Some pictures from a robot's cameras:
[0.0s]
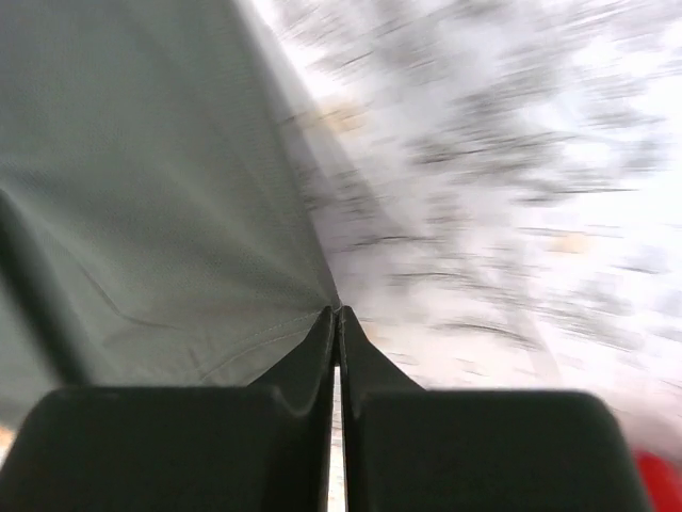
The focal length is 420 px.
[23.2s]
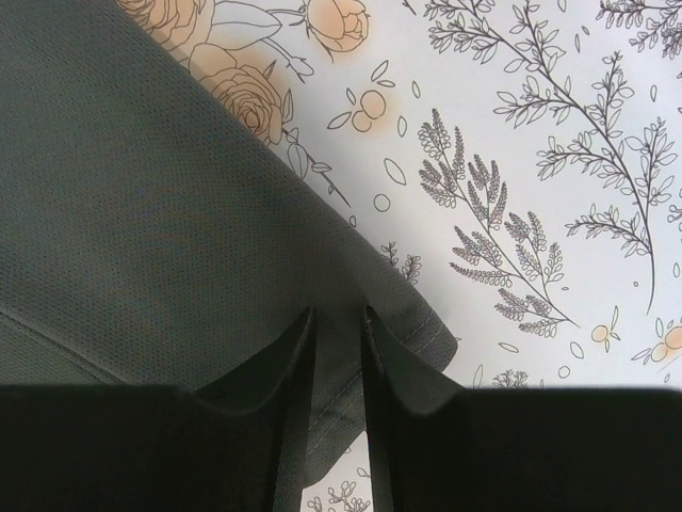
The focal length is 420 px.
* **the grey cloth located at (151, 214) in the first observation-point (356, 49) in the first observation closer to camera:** Point (356, 49) in the first observation.
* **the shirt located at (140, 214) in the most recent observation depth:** 13.1 centimeters.
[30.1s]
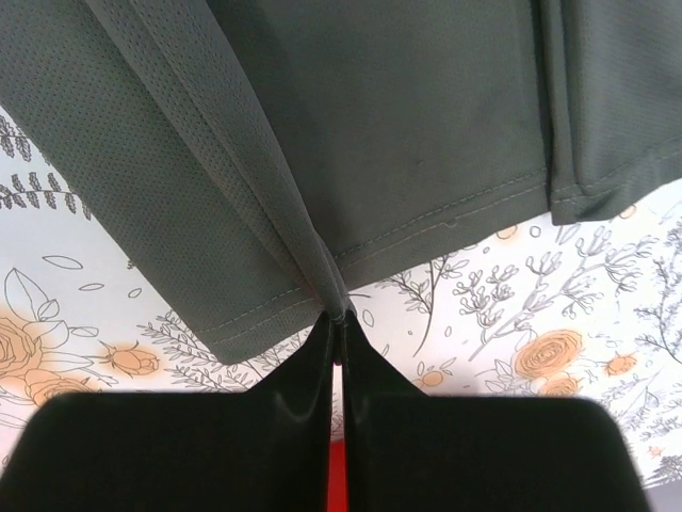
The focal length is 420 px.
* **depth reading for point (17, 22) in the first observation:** 15.2 centimeters.
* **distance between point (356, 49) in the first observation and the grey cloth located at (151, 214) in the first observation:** 10.8 centimeters.
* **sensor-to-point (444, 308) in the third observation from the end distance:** 17.9 centimeters.
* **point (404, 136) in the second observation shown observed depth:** 13.9 centimeters.
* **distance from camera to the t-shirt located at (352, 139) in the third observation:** 13.8 centimeters.
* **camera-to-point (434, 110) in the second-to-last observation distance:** 13.8 centimeters.
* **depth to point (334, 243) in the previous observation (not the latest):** 14.3 centimeters.
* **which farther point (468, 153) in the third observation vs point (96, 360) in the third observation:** Point (96, 360) in the third observation.
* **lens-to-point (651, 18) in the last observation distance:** 12.9 centimeters.
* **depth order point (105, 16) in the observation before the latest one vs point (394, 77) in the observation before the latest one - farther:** Point (394, 77) in the observation before the latest one.
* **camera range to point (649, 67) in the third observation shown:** 13.7 centimeters.
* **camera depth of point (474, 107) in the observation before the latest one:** 14.0 centimeters.
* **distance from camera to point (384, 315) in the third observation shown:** 18.9 centimeters.
